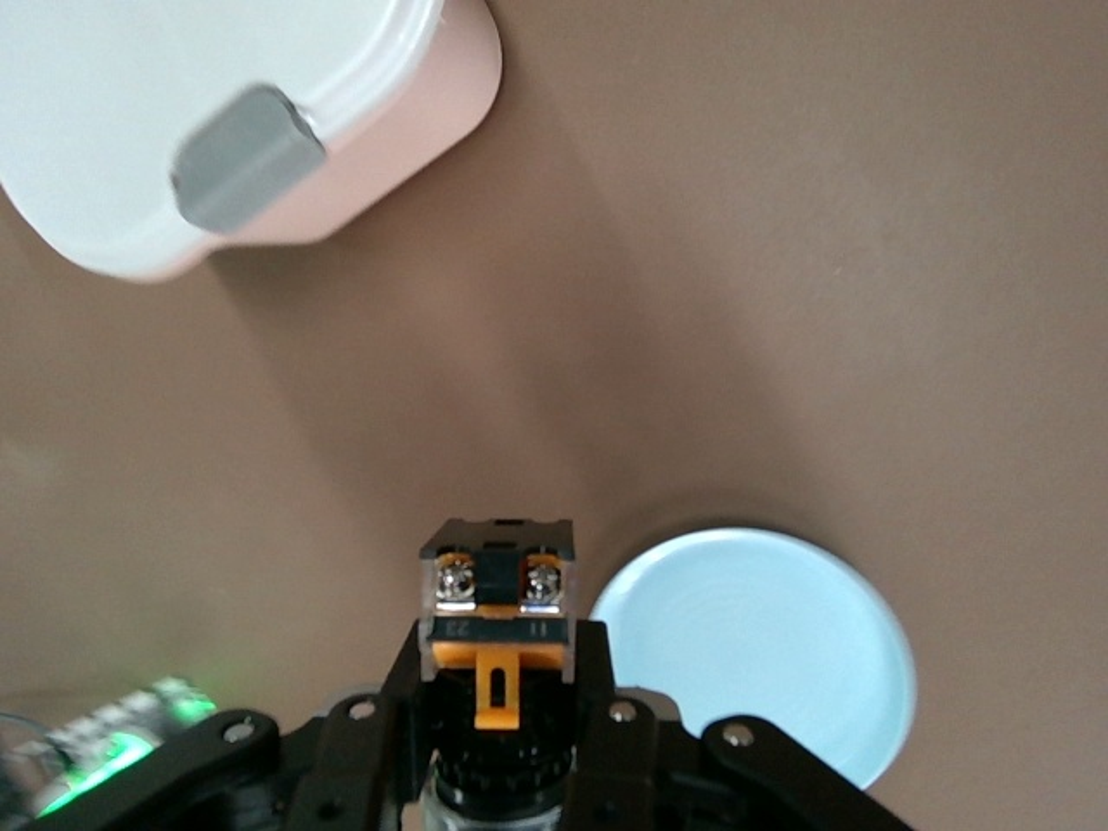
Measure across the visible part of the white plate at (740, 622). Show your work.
Real size ≈ 18.0 cm
Edges: (604, 592), (915, 690)
Apparent size = sqrt((915 - 604)^2 + (690 - 592)^2) = 326 px
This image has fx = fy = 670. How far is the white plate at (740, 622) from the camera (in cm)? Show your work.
Distance = focal length * real size / apparent size = 670 * 18.0 / 326 = 37.0 cm
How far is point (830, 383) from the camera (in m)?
0.362
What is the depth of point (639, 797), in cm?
9.0
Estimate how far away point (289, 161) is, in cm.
26.1
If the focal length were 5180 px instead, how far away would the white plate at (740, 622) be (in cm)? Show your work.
Distance = focal length * real size / apparent size = 5180 * 18.0 / 326 = 286.0 cm
